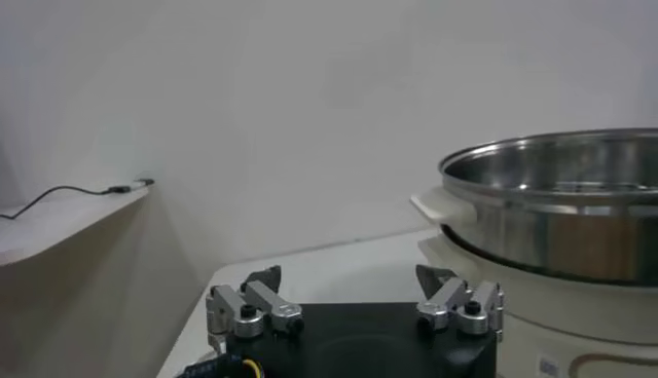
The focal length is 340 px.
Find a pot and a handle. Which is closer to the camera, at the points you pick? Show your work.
Pot: at (545, 199), depth: about 26.4 cm
Handle: at (444, 209), depth: about 33.5 cm
Compare the depths: 26.4 < 33.5
Closer: pot
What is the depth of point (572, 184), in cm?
46.7
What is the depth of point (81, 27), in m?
0.618
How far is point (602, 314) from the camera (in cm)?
26.8
